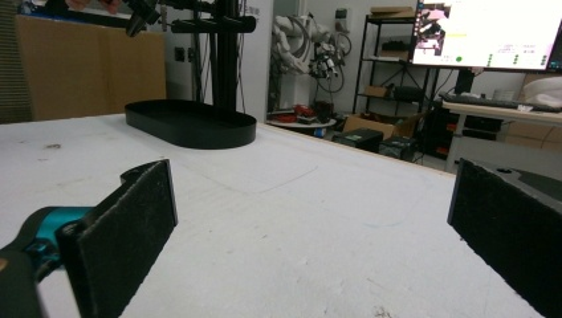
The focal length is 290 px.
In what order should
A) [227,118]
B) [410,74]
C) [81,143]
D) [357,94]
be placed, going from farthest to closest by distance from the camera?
[357,94], [410,74], [227,118], [81,143]

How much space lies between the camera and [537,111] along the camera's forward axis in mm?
1140

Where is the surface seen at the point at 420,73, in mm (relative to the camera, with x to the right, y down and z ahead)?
(1411, -857, 2888)

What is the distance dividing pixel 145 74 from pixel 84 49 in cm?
34.5

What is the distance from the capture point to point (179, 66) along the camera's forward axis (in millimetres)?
2382

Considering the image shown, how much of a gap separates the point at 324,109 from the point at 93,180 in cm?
314.7

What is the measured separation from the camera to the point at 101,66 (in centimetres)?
162.0

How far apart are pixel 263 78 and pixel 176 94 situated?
764mm

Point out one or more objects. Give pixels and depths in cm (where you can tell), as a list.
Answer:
- lit monitor (487, 33): 136.2 cm
- black stand (223, 53): 135.3 cm
- tray (192, 123)

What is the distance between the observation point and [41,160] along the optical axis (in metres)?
0.348

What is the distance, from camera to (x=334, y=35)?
3152 mm

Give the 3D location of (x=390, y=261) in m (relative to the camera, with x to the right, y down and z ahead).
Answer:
(0.081, 0.076, 0.212)

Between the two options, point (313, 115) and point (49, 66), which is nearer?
point (49, 66)

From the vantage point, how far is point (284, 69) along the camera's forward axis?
2.975 metres

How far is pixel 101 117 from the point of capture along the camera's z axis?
1.913 feet

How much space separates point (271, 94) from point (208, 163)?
284.5 cm

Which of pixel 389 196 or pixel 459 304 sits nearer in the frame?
pixel 459 304

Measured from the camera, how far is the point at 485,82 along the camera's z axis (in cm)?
241.8
